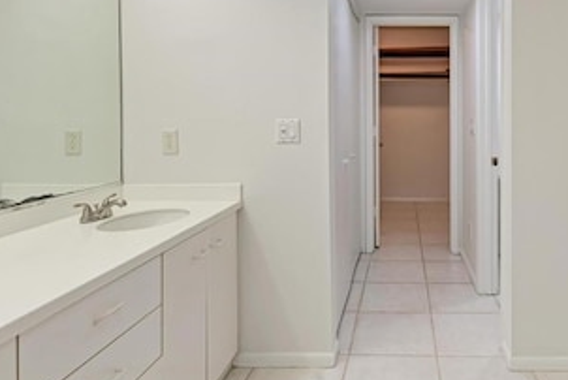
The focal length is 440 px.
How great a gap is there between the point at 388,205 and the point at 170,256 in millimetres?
4504

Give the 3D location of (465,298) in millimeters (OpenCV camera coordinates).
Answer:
(1255, 722, 2958)

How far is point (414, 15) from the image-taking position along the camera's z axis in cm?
345

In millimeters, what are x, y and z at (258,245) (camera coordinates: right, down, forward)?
(-83, 246, 2329)

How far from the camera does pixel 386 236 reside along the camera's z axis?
4538 mm

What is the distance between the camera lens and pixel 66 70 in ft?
6.90

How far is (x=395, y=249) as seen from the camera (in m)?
4.10

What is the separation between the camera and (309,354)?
2357 millimetres

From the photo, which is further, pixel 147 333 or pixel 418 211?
pixel 418 211

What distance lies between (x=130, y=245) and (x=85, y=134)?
80 cm

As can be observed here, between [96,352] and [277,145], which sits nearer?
[96,352]

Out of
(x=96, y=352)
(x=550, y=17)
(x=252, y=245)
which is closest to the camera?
(x=96, y=352)

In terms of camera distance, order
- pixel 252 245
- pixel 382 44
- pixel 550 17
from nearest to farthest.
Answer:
pixel 550 17, pixel 252 245, pixel 382 44

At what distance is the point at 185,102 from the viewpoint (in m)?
2.28

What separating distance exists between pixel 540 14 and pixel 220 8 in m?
1.56

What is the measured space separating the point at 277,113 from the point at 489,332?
1722 millimetres

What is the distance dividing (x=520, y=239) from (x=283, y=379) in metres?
1.30

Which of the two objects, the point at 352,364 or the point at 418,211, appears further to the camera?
the point at 418,211

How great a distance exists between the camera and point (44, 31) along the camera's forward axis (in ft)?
6.57

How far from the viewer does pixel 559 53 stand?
1.81m

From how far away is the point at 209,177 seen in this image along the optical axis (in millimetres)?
2315

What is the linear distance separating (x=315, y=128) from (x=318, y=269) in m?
0.69

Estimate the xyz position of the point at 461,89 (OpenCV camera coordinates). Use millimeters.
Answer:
(1510, -846, 3417)
